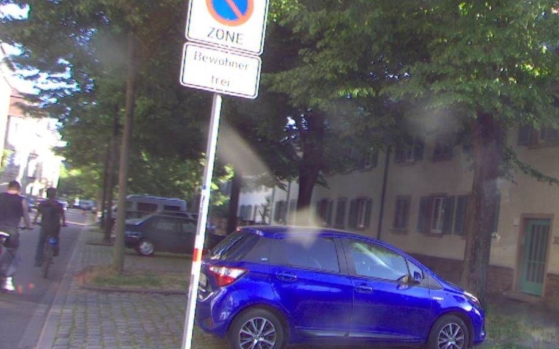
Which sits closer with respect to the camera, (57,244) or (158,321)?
(158,321)

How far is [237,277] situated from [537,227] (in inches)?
512

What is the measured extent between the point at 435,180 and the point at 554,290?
7784mm

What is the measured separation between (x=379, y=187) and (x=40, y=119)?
47.9 feet

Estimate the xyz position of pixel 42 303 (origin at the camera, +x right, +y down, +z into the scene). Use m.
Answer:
(-3.83, 2.06, 10.45)

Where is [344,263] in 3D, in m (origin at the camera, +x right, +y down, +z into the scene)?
(0.77, 1.00, 6.95)

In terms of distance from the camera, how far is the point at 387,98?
8625 mm

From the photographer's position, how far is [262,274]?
6.59m

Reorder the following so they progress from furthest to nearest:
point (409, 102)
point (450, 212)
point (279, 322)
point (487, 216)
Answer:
point (450, 212), point (487, 216), point (409, 102), point (279, 322)

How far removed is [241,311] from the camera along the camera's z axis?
6445 millimetres

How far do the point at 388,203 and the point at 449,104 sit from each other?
1852 cm

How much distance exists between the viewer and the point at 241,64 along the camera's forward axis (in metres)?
4.96

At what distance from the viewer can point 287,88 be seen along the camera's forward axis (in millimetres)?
9551

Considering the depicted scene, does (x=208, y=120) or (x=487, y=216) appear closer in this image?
(x=487, y=216)

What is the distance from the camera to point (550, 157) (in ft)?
54.1

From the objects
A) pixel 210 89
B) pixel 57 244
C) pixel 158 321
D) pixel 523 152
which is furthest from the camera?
pixel 523 152

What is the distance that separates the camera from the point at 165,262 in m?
21.9

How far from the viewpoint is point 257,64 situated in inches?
197

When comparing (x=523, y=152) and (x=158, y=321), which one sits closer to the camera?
(x=158, y=321)

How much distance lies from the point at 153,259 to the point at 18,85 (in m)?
8.44

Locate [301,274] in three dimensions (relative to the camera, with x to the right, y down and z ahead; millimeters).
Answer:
(252, 1082, 6759)

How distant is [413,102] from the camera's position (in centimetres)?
859

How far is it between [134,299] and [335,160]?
1053 centimetres
